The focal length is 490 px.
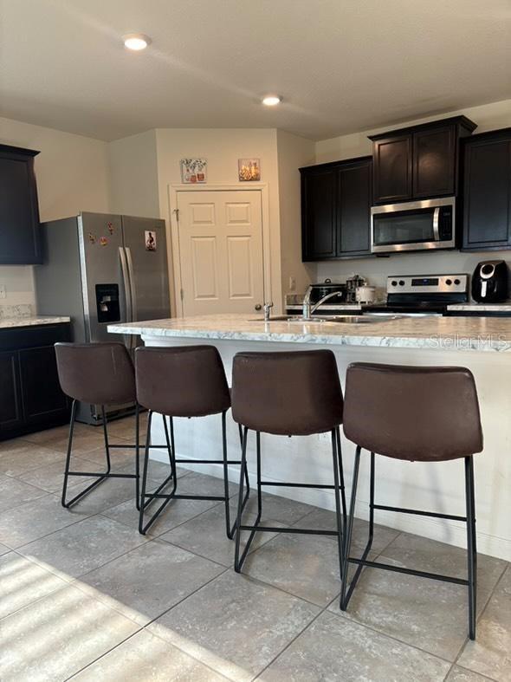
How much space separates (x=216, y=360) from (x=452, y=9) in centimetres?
240

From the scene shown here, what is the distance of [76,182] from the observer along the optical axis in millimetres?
4902

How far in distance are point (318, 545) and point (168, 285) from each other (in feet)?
10.3

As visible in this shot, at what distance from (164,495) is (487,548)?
156cm

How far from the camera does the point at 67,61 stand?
3229 millimetres

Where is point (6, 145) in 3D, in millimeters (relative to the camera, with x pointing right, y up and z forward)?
(-2098, 1650, 4121)

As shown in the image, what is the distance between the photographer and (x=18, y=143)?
4.39m

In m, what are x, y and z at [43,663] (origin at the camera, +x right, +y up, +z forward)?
(-0.68, -1.03, 1.57)

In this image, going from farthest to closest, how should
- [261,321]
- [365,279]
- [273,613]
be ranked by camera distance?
[365,279], [261,321], [273,613]

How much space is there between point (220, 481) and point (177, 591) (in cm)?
106

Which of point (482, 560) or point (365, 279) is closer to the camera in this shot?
point (482, 560)

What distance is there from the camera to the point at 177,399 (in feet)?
7.44

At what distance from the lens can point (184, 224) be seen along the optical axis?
15.8 feet

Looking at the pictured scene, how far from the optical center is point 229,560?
2125 millimetres

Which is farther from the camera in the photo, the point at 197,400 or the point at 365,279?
the point at 365,279

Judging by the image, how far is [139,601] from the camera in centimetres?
186

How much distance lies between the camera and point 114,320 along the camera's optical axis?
14.0ft

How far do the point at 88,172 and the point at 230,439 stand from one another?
349 cm

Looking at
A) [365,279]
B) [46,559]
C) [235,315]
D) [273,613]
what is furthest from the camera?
[365,279]

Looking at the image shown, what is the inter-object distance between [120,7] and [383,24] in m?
1.51

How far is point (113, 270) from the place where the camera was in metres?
4.23

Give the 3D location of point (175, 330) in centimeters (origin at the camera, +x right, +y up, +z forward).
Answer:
(-42, 5, 254)

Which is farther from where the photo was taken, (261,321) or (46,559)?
(261,321)
